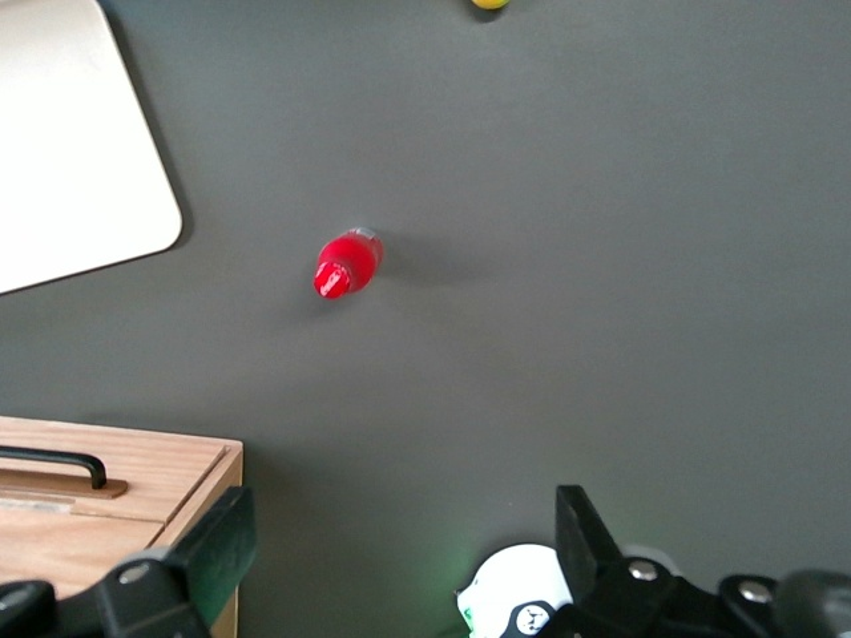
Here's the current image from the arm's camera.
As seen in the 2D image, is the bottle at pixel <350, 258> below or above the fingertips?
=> above
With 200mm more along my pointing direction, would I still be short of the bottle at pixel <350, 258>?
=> yes
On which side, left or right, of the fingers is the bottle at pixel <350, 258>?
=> left
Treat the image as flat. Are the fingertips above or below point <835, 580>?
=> above
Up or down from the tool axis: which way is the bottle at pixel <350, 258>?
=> up
